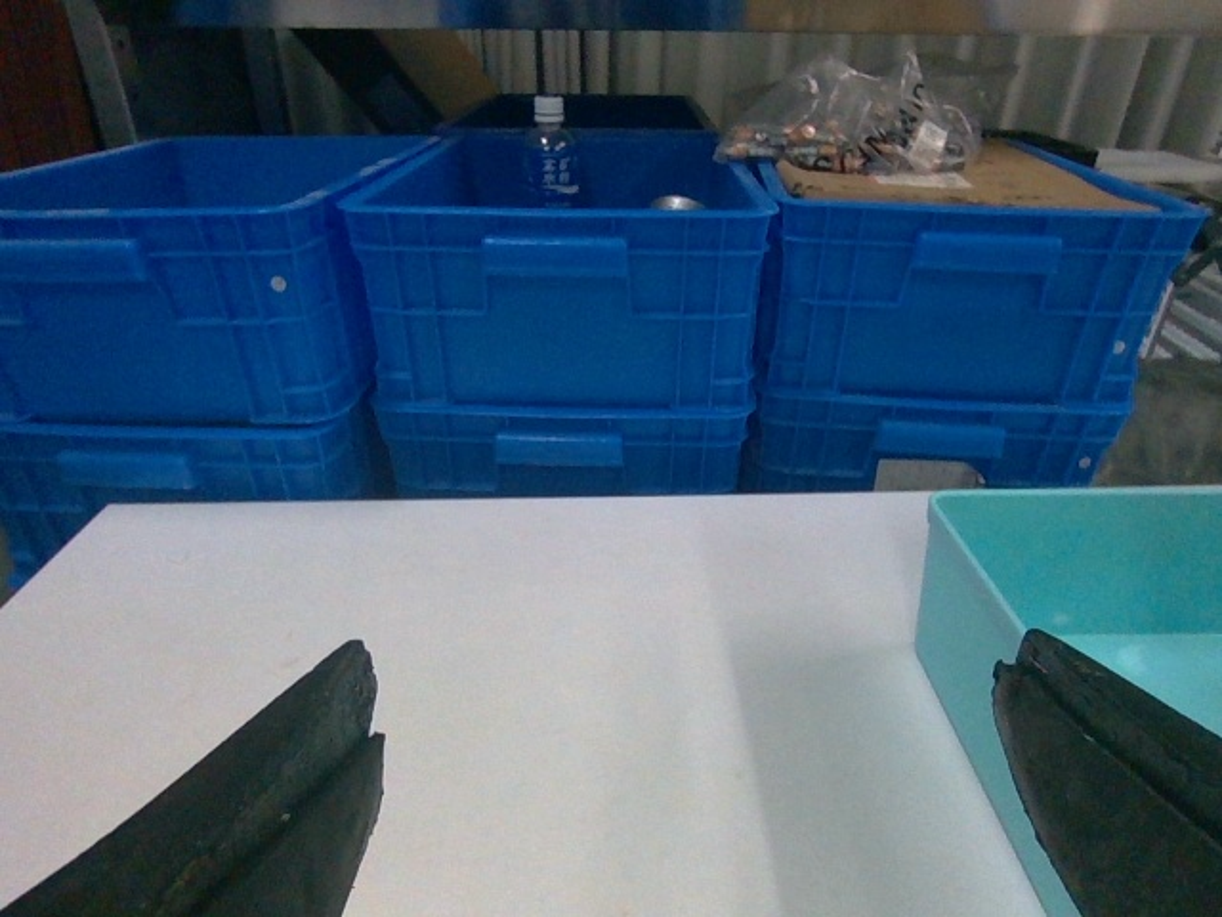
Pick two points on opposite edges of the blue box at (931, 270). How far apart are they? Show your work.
Real span ≈ 30.4 cm
Endpoints: (779, 263), (1166, 282)
Span in pixels = √((1166 - 779)² + (282 - 263)²) = 387 px
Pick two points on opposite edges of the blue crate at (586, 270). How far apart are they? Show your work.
Real span ≈ 28.9 cm
Endpoints: (365, 270), (758, 270)
Span in pixels = 758 - 365 = 393 px
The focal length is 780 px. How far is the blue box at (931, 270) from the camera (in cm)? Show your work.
Depth = focal length × real span / span in pixels = 780 × 30.4 / 387 = 61.3 cm
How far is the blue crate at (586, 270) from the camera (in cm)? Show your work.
Depth = focal length × real span / span in pixels = 780 × 28.9 / 393 = 57.4 cm
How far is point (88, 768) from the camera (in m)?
0.39
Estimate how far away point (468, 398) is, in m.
0.62
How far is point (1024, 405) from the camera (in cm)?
64.8
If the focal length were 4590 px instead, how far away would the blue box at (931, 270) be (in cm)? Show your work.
Depth = focal length × real span / span in pixels = 4590 × 30.4 / 387 = 360.6 cm
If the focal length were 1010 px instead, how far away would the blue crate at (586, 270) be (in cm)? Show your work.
Depth = focal length × real span / span in pixels = 1010 × 28.9 / 393 = 74.3 cm
